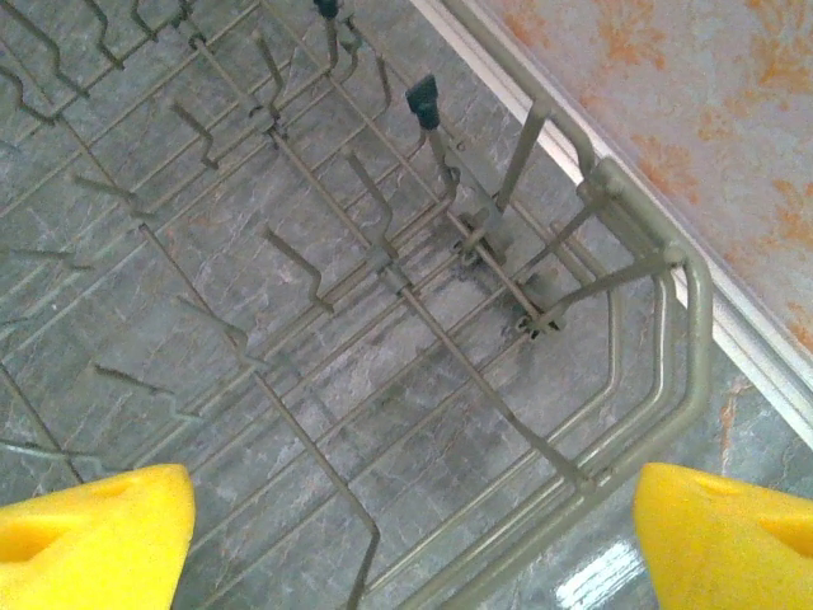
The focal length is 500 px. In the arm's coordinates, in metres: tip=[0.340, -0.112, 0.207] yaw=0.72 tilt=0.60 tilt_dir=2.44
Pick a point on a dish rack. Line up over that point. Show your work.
Dish rack: at (422, 209)
Going straight down, the gripper lands at: (446, 408)
Error right in the picture ≈ -0.013 m
Error up in the picture ≈ 0.118 m
Picture right, in the arm's axes = (cos(yaw), sin(yaw)) = (cos(0.72), sin(0.72)) = (0.752, 0.659)
Picture up, in the arm's axes = (-sin(yaw), cos(yaw)) = (-0.659, 0.752)
Move = error right × picture right + error up × picture up = -0.013 × (0.752, 0.659) + 0.118 × (-0.659, 0.752) = (-0.088, 0.080) m
Target = tip + move = (0.340, -0.112) + (-0.088, 0.080) = (0.252, -0.032) m
Length of the move = √((-0.088)² + 0.080²) = 0.119 m
Lined up before moving (within 0.02 m)? 0.119 ≥ 0.02, so no
